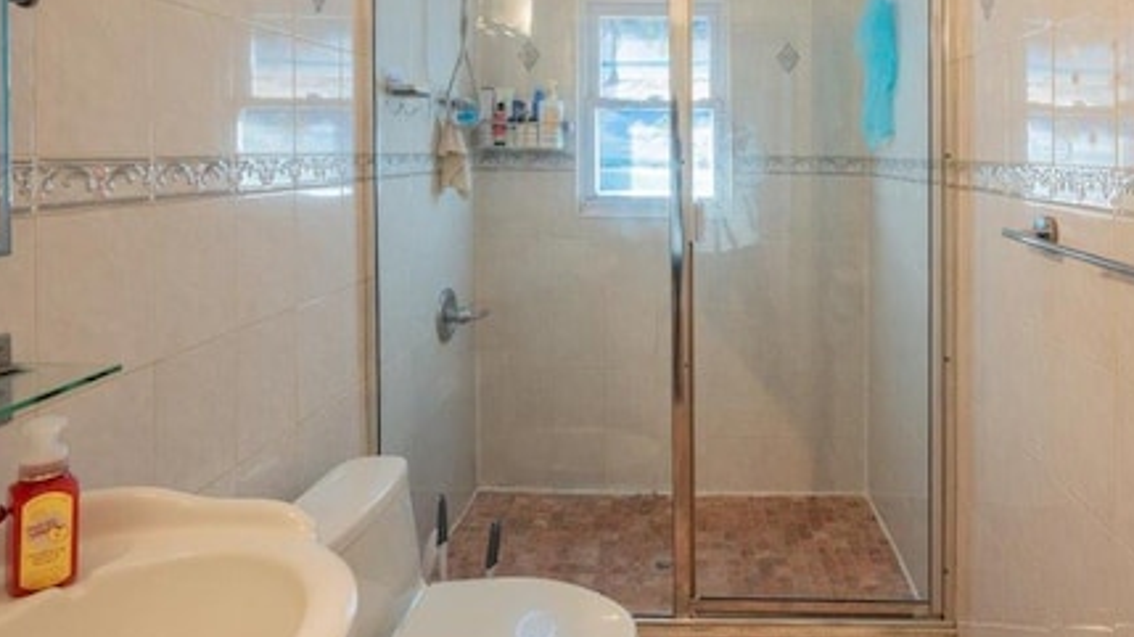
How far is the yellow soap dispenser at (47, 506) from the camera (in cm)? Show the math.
Edges: (41, 417), (41, 592)
Physical size: about 17.7 cm
Size in the image = 592 - 417 = 175 px
Focal length: about 850 px
Depth = focal length * physical size / size in the image = 850 * 17.7 / 175 = 86.0 cm
